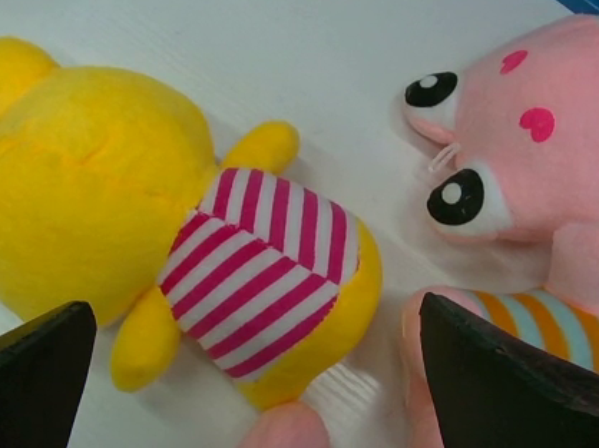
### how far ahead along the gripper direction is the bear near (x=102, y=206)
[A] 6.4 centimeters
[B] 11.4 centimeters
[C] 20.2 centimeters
A

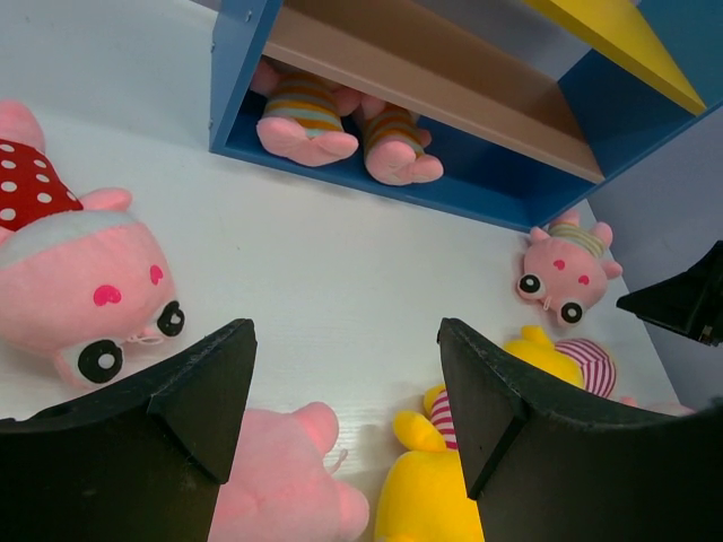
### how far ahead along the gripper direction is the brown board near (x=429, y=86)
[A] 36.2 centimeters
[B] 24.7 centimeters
A

